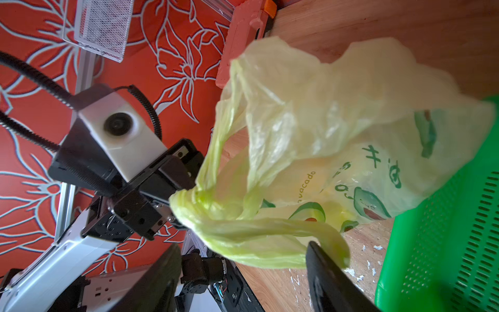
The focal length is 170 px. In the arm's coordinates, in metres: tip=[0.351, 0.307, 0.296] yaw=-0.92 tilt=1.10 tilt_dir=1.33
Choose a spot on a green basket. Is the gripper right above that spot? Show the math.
Green basket: at (440, 265)
Where the gripper would land: (256, 250)
Gap right in the picture ≈ 0.044 m
Gap up in the picture ≈ -0.038 m
Picture right, in the arm's axes = (cos(yaw), sin(yaw)) = (cos(-0.92), sin(-0.92)) = (0.606, -0.796)
Picture up, in the arm's axes = (-sin(yaw), cos(yaw)) = (0.796, 0.606)
Move = gap right × picture right + gap up × picture up = 0.044 × (0.606, -0.796) + (-0.038) × (0.796, 0.606) = (-0.004, -0.058) m
Target = tip + move = (0.351, 0.307) + (-0.004, -0.058) = (0.347, 0.249) m
Length of the move = √((-0.004)² + (-0.058)²) = 0.058 m
Lined up (within 0.02 m)? 0.058 ≥ 0.02, so no
